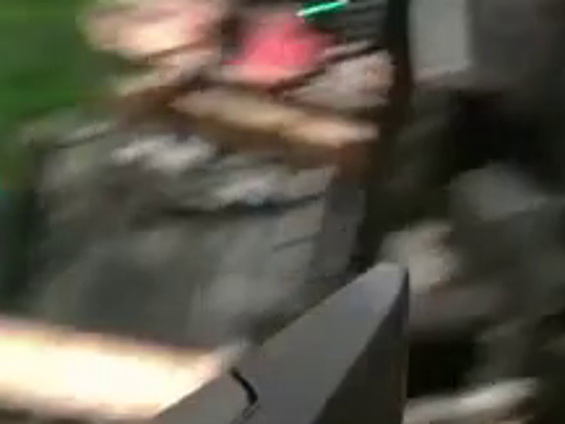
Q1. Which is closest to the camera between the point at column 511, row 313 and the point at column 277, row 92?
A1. The point at column 511, row 313.

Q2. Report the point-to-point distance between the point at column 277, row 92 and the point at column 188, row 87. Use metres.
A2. 0.18 meters.

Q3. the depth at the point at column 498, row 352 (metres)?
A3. 0.22 meters.

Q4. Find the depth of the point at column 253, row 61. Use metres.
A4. 1.84 meters.

